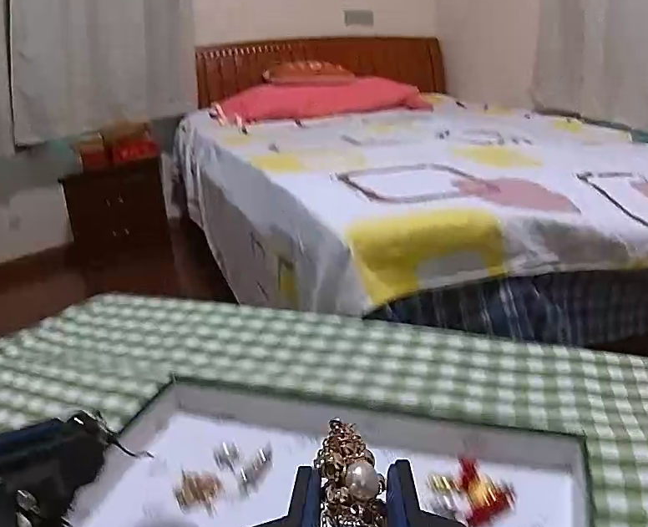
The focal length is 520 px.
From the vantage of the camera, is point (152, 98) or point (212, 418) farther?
point (152, 98)

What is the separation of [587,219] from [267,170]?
57.3 cm

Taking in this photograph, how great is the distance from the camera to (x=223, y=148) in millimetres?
1455

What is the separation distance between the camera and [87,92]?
7.124 ft

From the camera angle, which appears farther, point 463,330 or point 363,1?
point 363,1

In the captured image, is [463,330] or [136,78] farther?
[136,78]

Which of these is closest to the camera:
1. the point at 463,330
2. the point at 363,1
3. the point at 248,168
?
the point at 463,330

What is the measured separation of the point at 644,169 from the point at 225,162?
1.082 m

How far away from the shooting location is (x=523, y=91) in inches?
87.97

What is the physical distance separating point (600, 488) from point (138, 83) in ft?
8.108

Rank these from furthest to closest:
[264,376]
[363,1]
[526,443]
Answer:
[363,1], [264,376], [526,443]

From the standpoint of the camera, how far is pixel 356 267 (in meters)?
0.591

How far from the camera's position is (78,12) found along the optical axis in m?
2.027

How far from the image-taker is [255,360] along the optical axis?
52.2 cm

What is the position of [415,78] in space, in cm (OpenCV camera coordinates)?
(50.0, -107.5, 277.5)

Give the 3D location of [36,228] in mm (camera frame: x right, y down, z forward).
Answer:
(-1481, -237, 2357)

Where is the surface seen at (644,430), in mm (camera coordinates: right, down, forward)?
(268, 130, 350)

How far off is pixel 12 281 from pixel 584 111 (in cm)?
269.2

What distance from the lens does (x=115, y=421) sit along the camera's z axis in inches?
16.16

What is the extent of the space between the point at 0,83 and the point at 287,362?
7.505 ft

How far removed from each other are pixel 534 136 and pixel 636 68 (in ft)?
1.831

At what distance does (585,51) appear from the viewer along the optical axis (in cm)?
166.3

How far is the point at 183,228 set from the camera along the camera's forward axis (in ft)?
8.557
